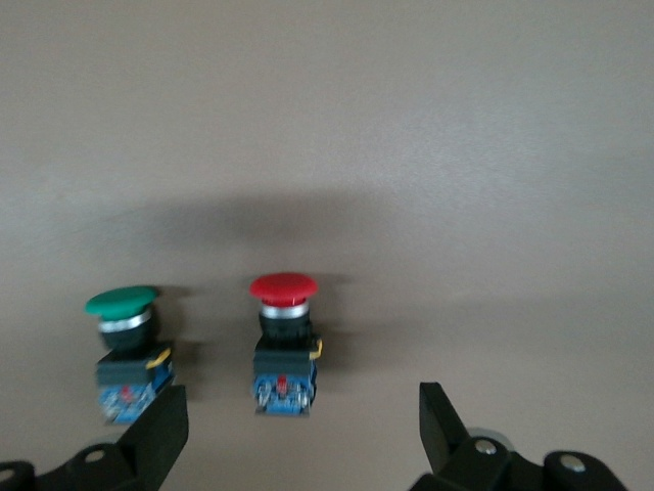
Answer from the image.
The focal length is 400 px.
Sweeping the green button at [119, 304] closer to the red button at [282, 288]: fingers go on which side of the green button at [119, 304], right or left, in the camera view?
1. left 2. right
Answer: 1
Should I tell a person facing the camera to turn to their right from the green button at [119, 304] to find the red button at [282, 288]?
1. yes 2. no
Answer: 2
